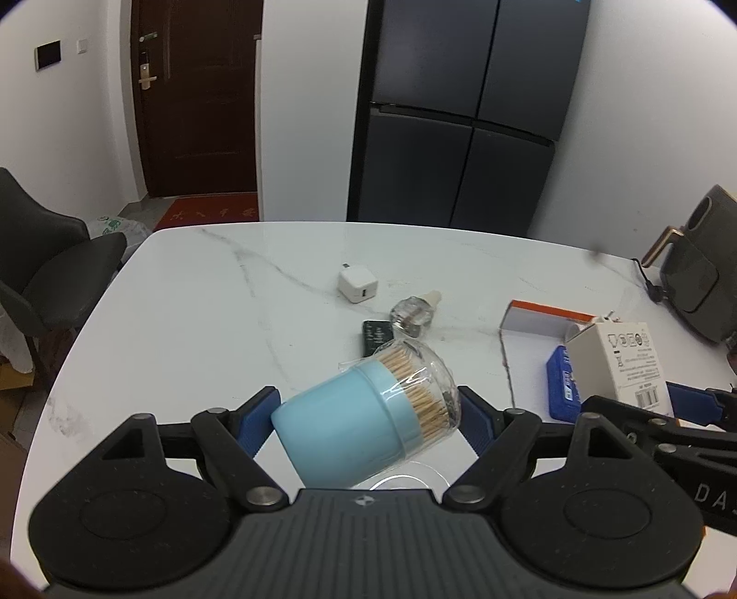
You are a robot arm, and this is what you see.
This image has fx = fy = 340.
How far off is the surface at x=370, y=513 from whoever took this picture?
About 5.6 centimeters from the camera.
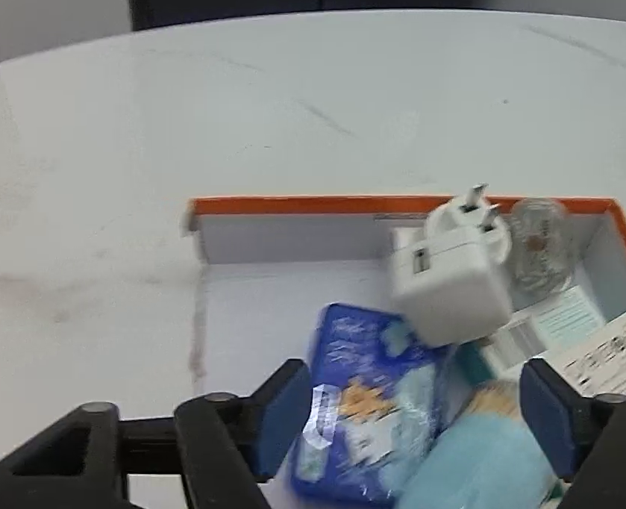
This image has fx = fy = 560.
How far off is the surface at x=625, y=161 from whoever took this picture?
About 36.8 centimeters from the camera.
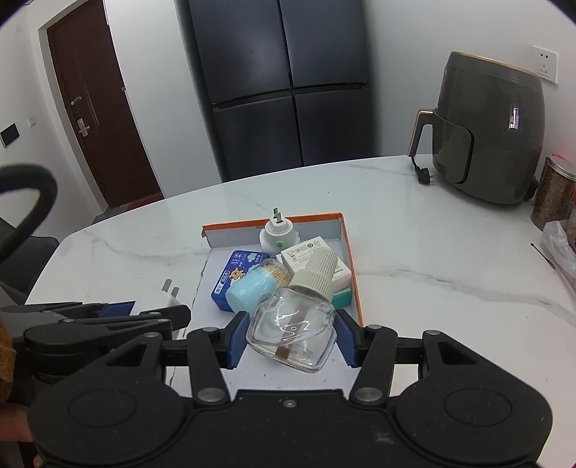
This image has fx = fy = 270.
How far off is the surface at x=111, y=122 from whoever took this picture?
About 172.9 centimeters from the camera.
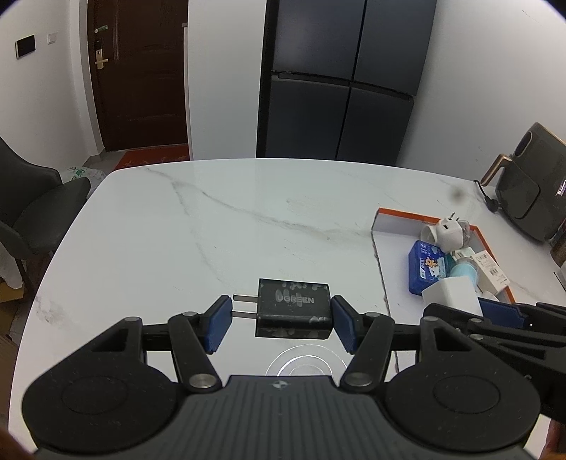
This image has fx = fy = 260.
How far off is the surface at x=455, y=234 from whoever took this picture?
About 34.6 centimeters from the camera.
